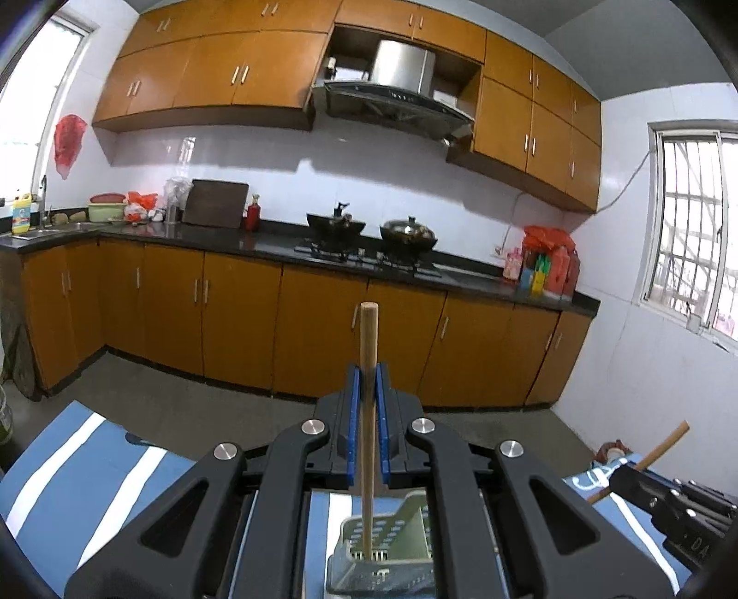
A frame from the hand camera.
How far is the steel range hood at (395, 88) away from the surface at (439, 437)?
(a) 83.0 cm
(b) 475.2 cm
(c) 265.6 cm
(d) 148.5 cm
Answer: d
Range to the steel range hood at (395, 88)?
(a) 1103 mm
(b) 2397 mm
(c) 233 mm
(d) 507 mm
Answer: a
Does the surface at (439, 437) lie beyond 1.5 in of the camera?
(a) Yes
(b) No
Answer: a
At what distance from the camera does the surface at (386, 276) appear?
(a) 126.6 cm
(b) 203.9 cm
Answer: a
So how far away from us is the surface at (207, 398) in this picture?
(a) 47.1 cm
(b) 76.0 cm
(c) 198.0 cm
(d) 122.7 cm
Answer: d
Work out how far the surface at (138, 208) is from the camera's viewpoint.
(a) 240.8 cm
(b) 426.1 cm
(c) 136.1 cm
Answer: c
